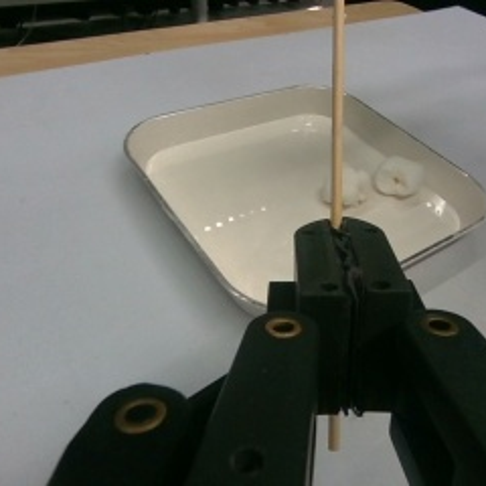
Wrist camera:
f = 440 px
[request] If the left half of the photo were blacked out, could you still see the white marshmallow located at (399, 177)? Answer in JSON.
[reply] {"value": "yes"}
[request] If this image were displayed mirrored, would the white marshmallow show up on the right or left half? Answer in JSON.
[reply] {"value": "left"}
